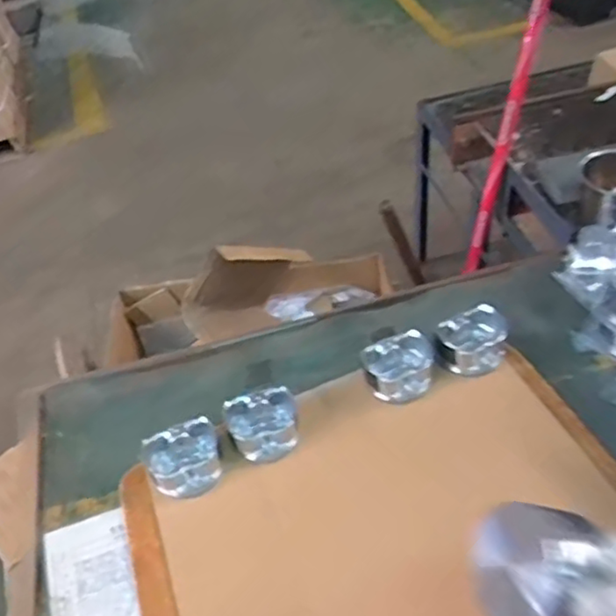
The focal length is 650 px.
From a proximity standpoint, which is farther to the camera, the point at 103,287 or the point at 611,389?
the point at 103,287

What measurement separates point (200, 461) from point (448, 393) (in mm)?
296

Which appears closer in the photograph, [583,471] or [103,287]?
[583,471]

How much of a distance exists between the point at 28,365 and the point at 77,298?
252mm

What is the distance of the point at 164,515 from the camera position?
701 millimetres

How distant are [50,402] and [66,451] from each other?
9.5 centimetres

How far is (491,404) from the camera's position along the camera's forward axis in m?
0.75

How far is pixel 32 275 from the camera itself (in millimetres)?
2002

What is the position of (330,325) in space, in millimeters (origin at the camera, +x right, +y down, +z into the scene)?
(30, 23, 859)

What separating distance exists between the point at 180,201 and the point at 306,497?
1.70 m

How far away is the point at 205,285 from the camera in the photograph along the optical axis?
1260 millimetres

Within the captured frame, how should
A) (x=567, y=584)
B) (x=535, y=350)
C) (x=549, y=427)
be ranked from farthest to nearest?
(x=535, y=350), (x=549, y=427), (x=567, y=584)

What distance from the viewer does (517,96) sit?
1.02 meters

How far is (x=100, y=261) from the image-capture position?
2.10 meters

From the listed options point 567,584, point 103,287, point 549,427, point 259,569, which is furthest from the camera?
point 103,287

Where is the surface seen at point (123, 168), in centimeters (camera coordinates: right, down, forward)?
(-61.3, -46.1, 214.5)

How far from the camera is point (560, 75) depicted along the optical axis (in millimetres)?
1368

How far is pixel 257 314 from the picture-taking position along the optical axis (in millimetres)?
1312

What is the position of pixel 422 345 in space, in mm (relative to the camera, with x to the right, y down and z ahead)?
(137, 45, 774)

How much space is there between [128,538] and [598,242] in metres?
0.68

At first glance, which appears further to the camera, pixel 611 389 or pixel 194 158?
pixel 194 158

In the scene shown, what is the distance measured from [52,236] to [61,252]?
62 millimetres

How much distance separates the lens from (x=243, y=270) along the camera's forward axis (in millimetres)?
1266
